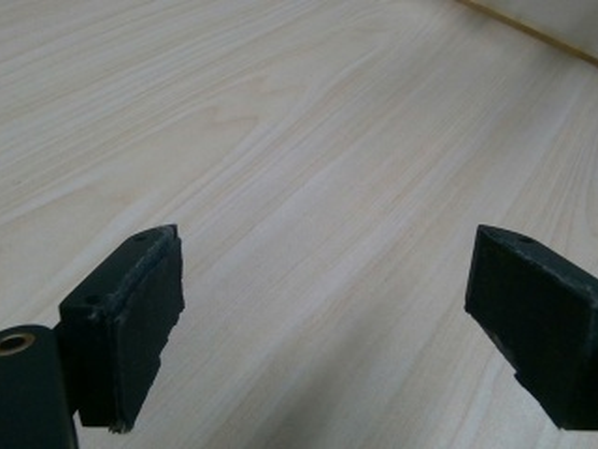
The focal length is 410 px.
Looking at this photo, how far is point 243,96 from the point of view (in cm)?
22.8

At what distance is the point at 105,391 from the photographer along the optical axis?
0.067m

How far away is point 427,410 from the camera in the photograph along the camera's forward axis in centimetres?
14.1

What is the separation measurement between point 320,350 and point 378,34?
0.228m

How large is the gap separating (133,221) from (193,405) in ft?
0.264

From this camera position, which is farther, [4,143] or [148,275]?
[4,143]

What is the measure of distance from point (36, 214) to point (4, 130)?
5.8 cm

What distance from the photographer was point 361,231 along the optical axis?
0.599 feet

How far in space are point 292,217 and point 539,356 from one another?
0.118m

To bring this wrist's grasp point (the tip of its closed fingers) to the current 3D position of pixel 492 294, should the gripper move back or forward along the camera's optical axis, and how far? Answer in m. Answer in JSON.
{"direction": "back", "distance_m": 0.023}

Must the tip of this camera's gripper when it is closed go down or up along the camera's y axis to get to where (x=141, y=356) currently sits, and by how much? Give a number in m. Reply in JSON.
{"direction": "down", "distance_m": 0.017}

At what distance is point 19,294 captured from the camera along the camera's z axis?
147 millimetres

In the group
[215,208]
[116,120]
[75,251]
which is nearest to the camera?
[75,251]

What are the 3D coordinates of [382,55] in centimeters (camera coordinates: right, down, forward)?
(5.5, -11.1, 26.8)

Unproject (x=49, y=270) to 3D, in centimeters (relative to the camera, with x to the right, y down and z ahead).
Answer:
(-9.7, 1.8, 15.4)

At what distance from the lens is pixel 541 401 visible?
78mm

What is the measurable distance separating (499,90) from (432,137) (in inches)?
2.89

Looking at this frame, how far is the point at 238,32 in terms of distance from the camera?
0.867 ft

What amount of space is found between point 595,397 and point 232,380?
0.104m

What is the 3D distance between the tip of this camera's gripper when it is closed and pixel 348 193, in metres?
0.085

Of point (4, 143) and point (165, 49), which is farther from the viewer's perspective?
point (165, 49)

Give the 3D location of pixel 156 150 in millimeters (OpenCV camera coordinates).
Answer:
(-70, -36, 196)

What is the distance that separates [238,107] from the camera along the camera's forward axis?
222mm

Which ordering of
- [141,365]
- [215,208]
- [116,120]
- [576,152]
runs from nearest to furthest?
[141,365]
[215,208]
[116,120]
[576,152]

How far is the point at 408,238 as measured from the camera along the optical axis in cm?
18.3

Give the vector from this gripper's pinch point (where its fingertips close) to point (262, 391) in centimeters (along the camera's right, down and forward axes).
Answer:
(-1.9, 5.0, 2.4)

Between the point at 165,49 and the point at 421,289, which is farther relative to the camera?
the point at 165,49
